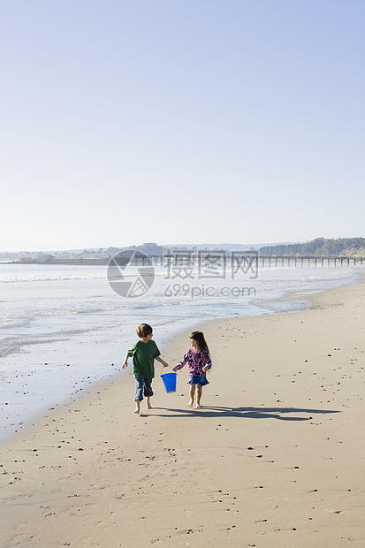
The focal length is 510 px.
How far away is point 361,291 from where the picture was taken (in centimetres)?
3525

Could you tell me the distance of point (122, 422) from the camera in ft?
24.2

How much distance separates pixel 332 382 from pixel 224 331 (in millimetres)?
8160

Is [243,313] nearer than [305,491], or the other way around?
[305,491]

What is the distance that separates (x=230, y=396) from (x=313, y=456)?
3057 millimetres

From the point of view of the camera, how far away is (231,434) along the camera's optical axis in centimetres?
646

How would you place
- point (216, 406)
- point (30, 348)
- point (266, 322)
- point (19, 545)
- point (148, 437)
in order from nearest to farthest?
point (19, 545) → point (148, 437) → point (216, 406) → point (30, 348) → point (266, 322)

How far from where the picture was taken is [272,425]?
6727 mm

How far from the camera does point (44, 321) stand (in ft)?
70.3

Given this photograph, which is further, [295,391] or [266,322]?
[266,322]

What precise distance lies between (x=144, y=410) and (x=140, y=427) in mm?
934

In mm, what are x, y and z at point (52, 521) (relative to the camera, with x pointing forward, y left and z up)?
(4414, 1118, -2127)

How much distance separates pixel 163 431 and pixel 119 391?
9.11ft

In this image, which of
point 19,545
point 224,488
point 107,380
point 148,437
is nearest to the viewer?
point 19,545

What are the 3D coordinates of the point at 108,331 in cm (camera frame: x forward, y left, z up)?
(1756, 254, -198)

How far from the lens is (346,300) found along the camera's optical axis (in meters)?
27.5

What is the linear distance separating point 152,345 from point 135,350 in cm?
27

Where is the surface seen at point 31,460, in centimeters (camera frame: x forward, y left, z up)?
(591, 174, -214)

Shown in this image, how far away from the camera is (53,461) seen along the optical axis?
5844 mm

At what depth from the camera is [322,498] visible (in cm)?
453

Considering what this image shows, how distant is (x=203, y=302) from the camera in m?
29.4

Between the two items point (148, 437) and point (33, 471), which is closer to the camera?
point (33, 471)

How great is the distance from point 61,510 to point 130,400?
13.3 feet
